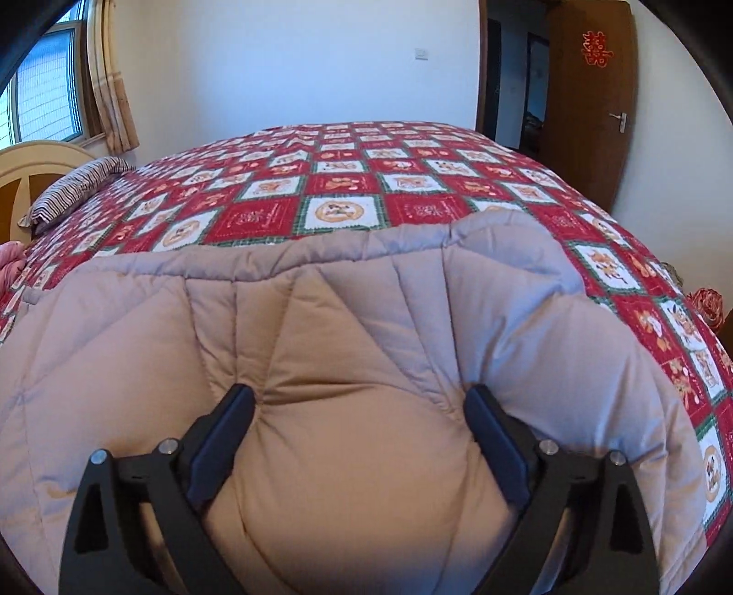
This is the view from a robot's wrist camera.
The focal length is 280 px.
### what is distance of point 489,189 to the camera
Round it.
Around 0.34 metres

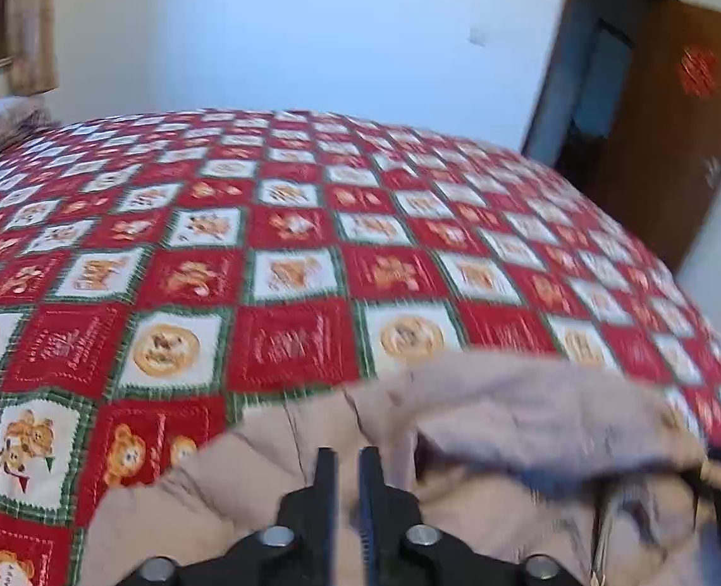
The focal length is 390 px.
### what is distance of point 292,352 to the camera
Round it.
Around 0.28 metres

